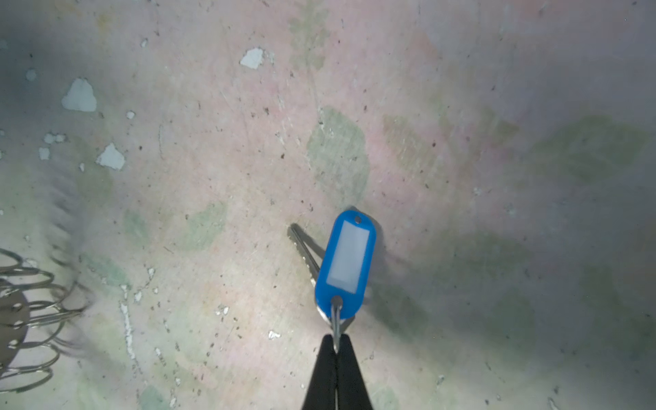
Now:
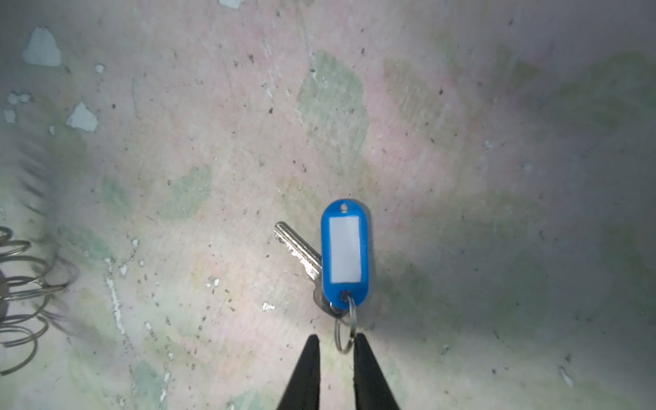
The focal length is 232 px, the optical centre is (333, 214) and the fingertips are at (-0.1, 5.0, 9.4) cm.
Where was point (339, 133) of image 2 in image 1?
[343, 177]
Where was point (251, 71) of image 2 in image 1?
[266, 121]
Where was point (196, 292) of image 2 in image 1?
[206, 319]
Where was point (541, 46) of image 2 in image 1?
[520, 109]
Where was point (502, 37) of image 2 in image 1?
[486, 100]
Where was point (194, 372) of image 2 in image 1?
[200, 398]
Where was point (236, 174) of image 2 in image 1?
[248, 211]
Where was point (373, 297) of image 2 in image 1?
[373, 327]
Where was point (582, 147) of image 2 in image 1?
[559, 196]
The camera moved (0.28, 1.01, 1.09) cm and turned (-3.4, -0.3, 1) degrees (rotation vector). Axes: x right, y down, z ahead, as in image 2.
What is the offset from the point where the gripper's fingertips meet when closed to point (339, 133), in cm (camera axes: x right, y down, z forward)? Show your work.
In image 1: (343, 177)
Lens distortion: small, but non-square pixels can throw off triangulation
Depth by eye: about 10.7 cm
Right of the camera: about 0.3 cm
Down from the camera: about -3.5 cm
Offset = (right, down, depth) - fingertips = (0.3, -3.5, 10.7) - (-0.1, 5.0, 9.4) = (0.4, -8.5, 1.3) cm
Would the fingertips close on that exact spot? no
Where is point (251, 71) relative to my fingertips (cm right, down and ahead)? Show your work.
In image 1: (266, 121)
Lens distortion: small
Corrected for the turn = (266, 121) rotated by (3.4, 0.3, -1) degrees = (264, 106)
Parallax in y = 106 - 71 = 35 px
Pixels from centre = 106 - 214 = -108 px
Depth = (focal length * move down - pixels from centre * move ahead) / parallax = (232 * 1.01 - (-108) * 1.09) / 35 = (234.32 - (-117.72)) / 35 = 352.04 / 35 = 10.1 cm
Right of the camera: about -3.6 cm
Down from the camera: about -5.9 cm
Offset = (right, down, depth) - fingertips = (-3.6, -5.9, 10.1) - (-0.1, 5.0, 9.4) = (-3.5, -10.9, 0.7) cm
Would the fingertips close on that exact spot? no
